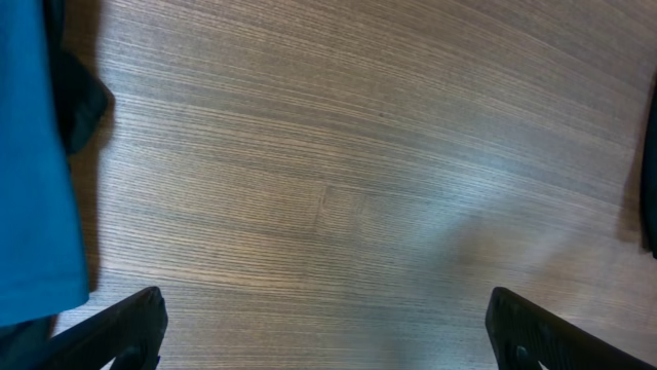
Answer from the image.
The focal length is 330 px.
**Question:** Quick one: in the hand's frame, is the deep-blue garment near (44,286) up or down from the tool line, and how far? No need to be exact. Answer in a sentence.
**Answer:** The up/down move of the end effector in its own frame that lines it up with the deep-blue garment near (44,286) is 8 centimetres down.

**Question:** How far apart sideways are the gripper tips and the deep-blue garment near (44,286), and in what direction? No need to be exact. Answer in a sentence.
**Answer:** The left/right displacement of the deep-blue garment near (44,286) relative to the tool tip is 19 centimetres to the left.

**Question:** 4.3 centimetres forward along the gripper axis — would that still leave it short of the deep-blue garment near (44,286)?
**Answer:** yes

